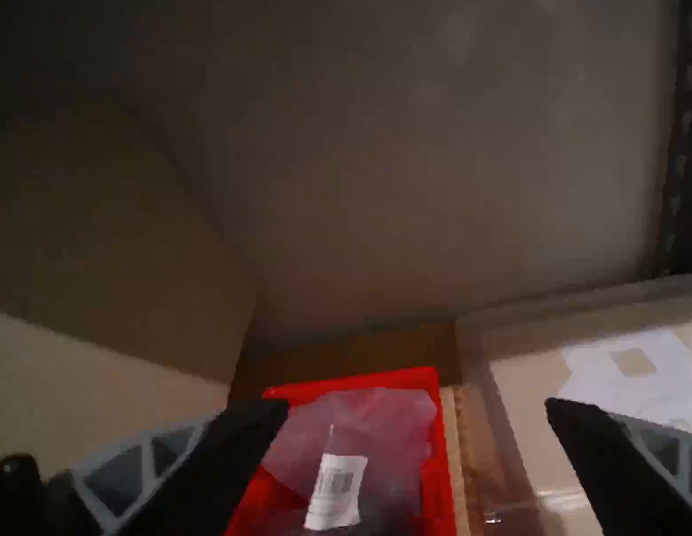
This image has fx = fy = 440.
The actual distance between the spot at (339, 152) and the spot at (405, 42) is close to 4 inches.
The distance separating the spot at (684, 117) and the spot at (483, 17) is roughly 7 inches.
Measured in 3D, the distance from the spot at (136, 289) to the spot at (390, 85) is 9 inches.
In this image, the depth of the spot at (339, 152) is roughly 14 inches.
